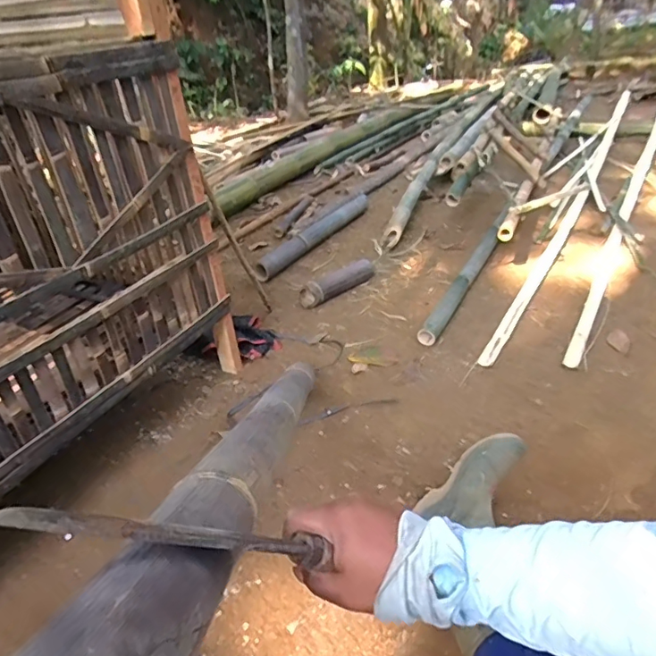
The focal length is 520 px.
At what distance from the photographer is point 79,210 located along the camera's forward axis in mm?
951

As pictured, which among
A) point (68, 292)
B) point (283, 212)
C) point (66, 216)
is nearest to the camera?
point (66, 216)

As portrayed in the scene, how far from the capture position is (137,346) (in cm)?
114.4

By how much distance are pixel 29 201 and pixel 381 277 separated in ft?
4.39

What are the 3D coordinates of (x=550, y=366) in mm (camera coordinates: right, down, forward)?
(627, 110, 1455)

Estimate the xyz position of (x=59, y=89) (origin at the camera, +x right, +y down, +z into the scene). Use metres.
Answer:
(-0.455, -0.404, 0.874)

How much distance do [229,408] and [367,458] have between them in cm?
39.6

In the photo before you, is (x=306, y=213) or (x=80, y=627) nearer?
(x=80, y=627)

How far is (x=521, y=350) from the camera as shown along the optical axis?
1.53 m

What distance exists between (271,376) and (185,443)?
1.068ft

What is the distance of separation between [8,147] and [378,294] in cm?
128.3

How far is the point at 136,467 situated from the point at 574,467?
100.1cm

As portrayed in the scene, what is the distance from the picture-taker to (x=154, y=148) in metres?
1.09

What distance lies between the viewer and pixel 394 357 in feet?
5.04

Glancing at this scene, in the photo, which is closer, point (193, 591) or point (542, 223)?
point (193, 591)

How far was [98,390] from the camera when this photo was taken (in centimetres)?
105.5

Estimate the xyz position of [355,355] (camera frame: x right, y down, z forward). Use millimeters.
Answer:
(83, 83, 1565)

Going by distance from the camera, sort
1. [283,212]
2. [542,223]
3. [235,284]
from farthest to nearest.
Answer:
[283,212] → [542,223] → [235,284]

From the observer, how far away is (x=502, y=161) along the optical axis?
2.56m

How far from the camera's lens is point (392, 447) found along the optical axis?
120.9 cm

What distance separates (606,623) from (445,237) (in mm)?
2138

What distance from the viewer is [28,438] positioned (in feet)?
3.04

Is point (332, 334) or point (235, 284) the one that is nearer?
point (332, 334)
